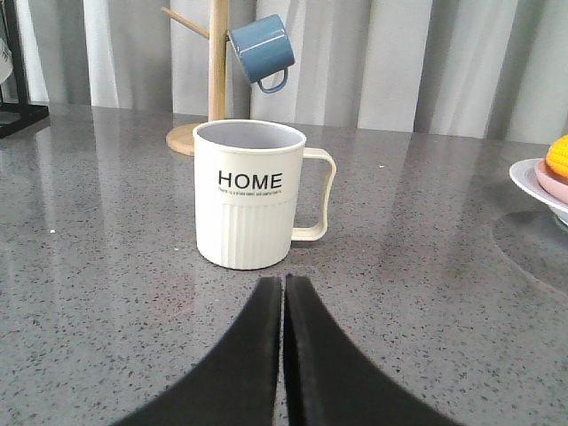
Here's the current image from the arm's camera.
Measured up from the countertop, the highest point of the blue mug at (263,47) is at six inches.
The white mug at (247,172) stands four inches high.
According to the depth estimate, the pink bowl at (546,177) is seventeen inches from the camera.
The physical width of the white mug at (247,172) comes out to four inches.
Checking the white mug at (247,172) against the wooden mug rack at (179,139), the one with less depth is the white mug.
